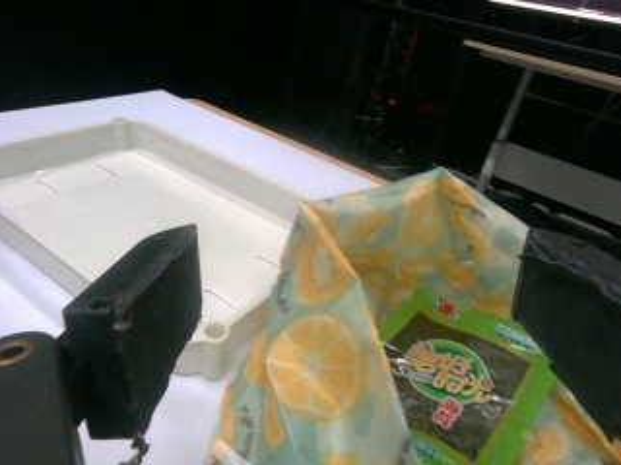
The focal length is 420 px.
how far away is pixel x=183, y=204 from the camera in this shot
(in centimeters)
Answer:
42.7 centimeters from the camera.
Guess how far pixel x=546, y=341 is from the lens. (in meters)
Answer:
0.085 meters, roughly.
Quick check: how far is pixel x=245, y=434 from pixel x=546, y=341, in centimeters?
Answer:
approx 15.3 centimeters
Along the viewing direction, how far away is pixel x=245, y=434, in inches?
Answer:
Close to 7.7 inches.
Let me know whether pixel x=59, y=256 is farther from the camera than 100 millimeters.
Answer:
Yes
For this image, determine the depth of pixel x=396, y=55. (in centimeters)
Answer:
Looks like 204.9 centimeters.
